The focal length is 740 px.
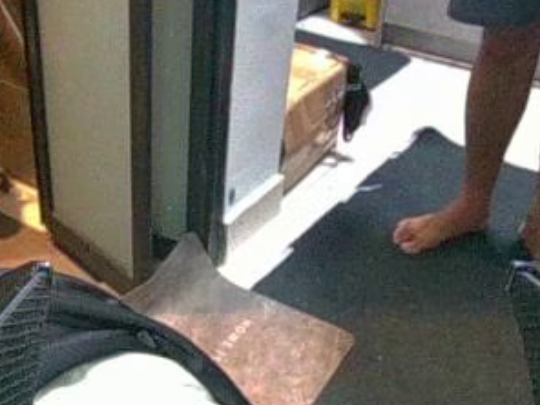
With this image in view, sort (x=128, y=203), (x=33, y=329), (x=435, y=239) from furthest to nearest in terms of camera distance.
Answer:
(x=435, y=239), (x=128, y=203), (x=33, y=329)

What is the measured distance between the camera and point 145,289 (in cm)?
120.8

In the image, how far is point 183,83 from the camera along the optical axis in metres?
1.124

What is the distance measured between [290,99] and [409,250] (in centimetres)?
36.5

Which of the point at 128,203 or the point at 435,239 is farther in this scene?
the point at 435,239

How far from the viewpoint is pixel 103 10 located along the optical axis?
1.001 metres

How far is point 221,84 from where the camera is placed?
114.5 centimetres

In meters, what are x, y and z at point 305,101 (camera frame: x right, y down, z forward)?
(0.066, -0.200, 1.468)

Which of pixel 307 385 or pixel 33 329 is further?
pixel 307 385

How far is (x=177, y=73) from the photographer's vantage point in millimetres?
1106

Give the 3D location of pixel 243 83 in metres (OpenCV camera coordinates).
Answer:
(-0.046, -0.193, 1.196)

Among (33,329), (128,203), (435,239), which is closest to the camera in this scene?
(33,329)

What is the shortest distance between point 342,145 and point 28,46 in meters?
0.812

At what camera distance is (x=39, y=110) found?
3.872 ft

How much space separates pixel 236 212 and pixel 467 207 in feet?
1.489

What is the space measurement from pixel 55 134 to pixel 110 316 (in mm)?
894

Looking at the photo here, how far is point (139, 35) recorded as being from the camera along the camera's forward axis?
0.982m

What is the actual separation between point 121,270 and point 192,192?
0.578ft

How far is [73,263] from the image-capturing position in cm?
129.8

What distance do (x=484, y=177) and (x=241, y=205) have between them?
0.460 meters

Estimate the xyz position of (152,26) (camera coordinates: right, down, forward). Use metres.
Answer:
(-0.160, -0.236, 0.978)

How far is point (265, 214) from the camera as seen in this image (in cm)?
141.8
